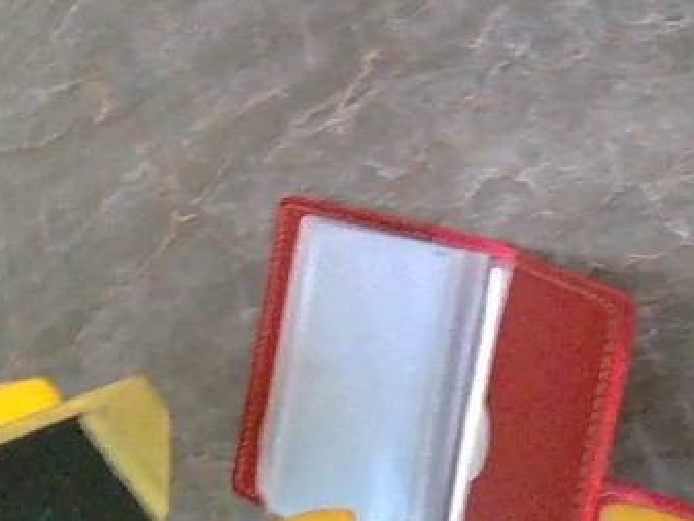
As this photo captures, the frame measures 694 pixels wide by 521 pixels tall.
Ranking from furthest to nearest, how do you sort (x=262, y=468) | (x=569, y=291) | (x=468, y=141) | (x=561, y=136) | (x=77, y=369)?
(x=77, y=369), (x=262, y=468), (x=468, y=141), (x=561, y=136), (x=569, y=291)

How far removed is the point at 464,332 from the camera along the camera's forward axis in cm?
22.7

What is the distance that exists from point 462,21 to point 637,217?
8.2cm

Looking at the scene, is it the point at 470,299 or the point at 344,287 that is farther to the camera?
the point at 344,287

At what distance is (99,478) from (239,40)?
16.6cm

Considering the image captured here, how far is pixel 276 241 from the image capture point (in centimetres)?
28.3

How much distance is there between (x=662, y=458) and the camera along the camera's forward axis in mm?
198

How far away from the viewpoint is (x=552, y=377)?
0.621 ft

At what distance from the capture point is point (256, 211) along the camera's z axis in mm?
295

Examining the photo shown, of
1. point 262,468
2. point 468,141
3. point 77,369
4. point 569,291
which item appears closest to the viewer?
point 569,291

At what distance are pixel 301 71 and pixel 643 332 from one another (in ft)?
0.488

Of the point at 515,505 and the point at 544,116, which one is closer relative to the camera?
the point at 515,505

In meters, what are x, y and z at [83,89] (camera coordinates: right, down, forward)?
(-0.112, -0.074, 0.365)

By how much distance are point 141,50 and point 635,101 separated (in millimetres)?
213

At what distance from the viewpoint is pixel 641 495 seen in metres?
0.198

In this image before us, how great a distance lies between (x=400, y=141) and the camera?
25.4 centimetres

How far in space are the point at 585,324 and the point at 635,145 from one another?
5.6 centimetres

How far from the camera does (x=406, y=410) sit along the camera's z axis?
238mm

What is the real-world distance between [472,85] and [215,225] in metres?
0.118

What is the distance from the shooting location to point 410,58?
25.2cm

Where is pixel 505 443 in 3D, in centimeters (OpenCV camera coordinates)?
(4.1, 4.8, 20.6)

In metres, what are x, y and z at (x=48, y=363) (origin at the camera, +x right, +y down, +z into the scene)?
(-0.129, 0.045, 0.377)

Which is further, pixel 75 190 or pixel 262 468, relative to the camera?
pixel 75 190
